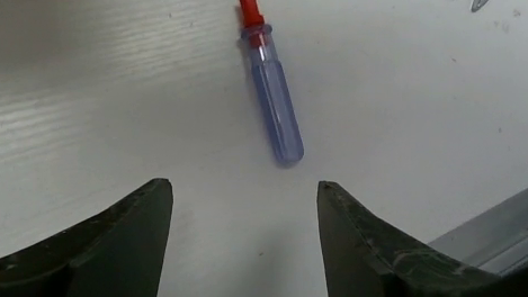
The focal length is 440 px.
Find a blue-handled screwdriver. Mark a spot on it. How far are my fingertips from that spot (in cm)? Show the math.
Where the fingertips would meet: pixel (242, 191), depth ≈ 14.9 cm
Blue-handled screwdriver: pixel (268, 72), depth ≈ 21.9 cm
Ahead = object depth - fingertip depth = 21.9 - 14.9 = 7.0 cm
Right of the fingertips ≈ 1.0 cm
Down from the fingertips ≈ -5.1 cm
Straight-line distance = √(ahead² + right² + down²) = √(7.0² + 1.0² + (-5.1)²) = 8.7 cm
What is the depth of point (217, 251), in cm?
21.0
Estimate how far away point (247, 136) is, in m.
0.22
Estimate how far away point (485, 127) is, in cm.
27.1
